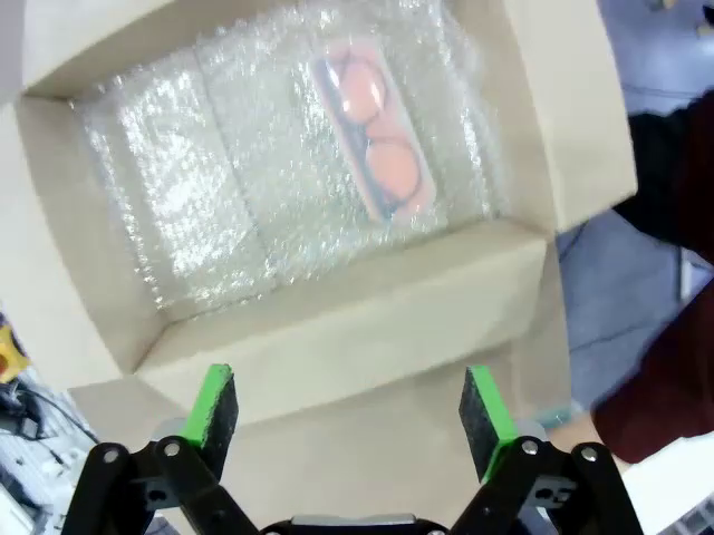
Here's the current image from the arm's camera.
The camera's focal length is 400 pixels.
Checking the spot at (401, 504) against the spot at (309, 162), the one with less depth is the spot at (309, 162).
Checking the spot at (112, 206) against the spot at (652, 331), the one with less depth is the spot at (112, 206).
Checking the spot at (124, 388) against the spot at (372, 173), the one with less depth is the spot at (372, 173).
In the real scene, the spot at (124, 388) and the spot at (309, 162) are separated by 0.33 meters, point to point.
